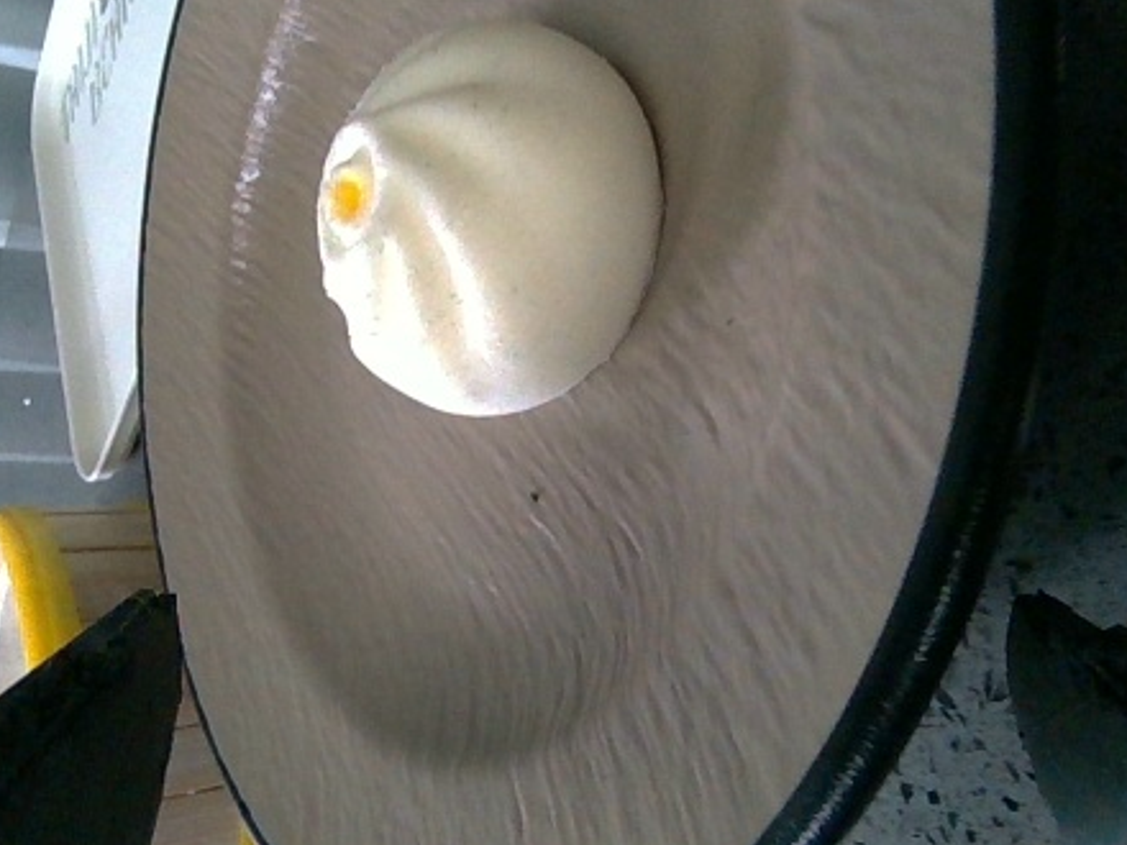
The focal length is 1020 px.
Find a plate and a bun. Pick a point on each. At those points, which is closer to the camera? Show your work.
Plate: at (741, 539), depth ~ 11.0 cm
Bun: at (490, 221), depth ~ 13.2 cm
Comparison: 11.0 < 13.2
Closer: plate
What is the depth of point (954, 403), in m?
0.080
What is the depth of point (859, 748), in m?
0.085
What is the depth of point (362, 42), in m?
0.212
